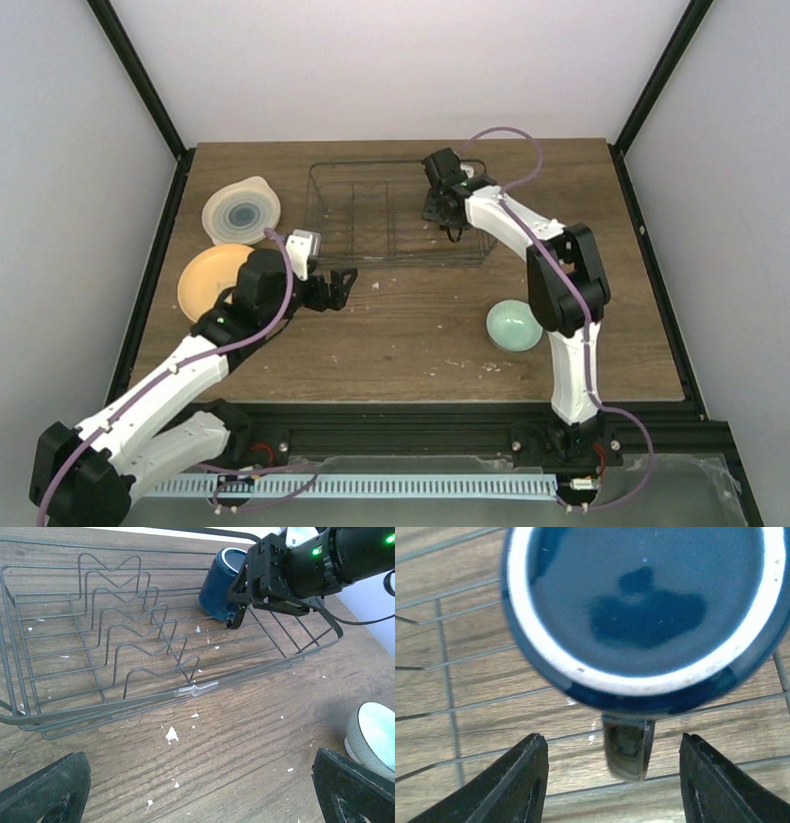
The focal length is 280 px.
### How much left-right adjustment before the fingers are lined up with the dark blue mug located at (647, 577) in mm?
8 millimeters to the right

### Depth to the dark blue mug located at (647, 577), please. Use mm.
73 millimeters

